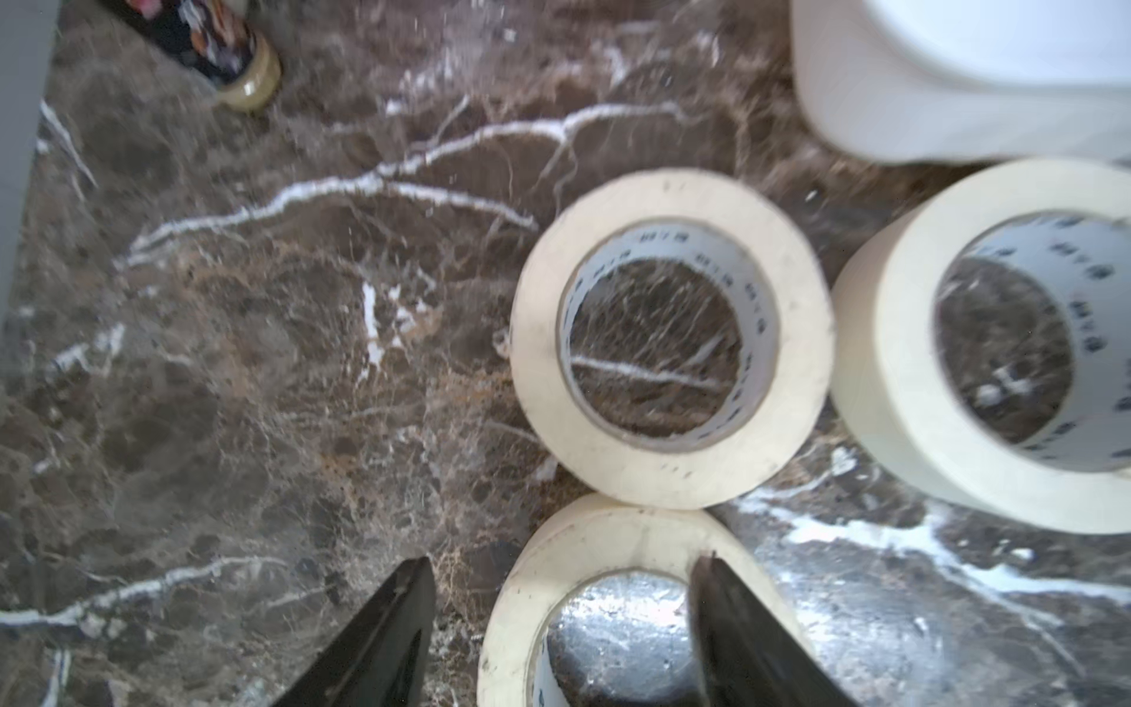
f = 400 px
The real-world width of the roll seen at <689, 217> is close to 11.3 centimeters.
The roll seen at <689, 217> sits 14.6 centimeters from the camera.
